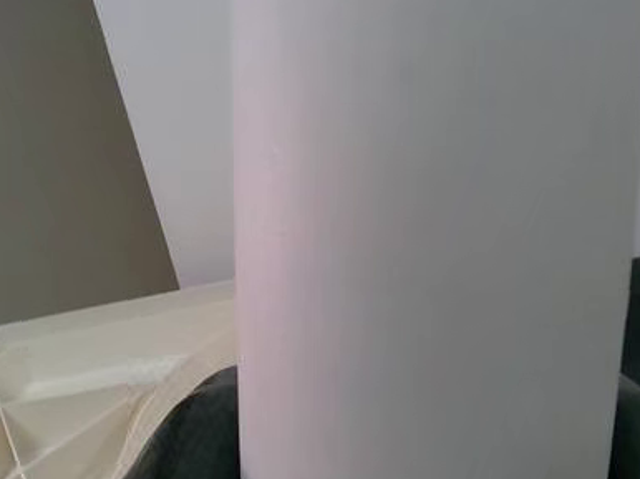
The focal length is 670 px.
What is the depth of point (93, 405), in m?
0.404
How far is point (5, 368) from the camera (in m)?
0.458
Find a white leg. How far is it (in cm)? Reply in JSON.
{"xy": [441, 90], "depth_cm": 5.4}
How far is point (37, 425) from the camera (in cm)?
38.5
